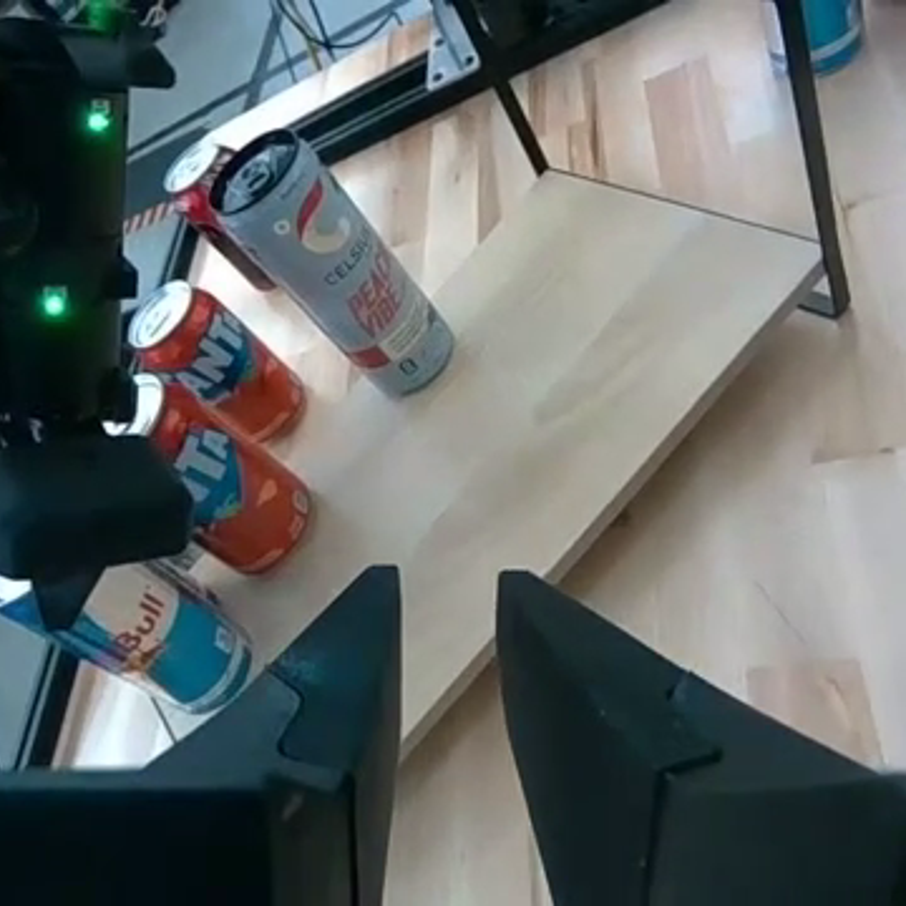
Input: Of the blue-tab can seen at (834, 54) and the tall can seen at (293, 215), which has the smaller depth?
1: the tall can
2: the blue-tab can
Output: 1
Input: For a 31 mm opening, is the tall can seen at (293, 215) narrow enough?
1: Yes
2: No
Output: 2
Input: Need to know how long the tall can seen at (293, 215) is before moving on.
1: 95 mm
2: 161 mm
Output: 2
Input: Along the viewing direction, how far away is the red can seen at (197, 343)?
1: 525 mm
2: 244 mm
Output: 1
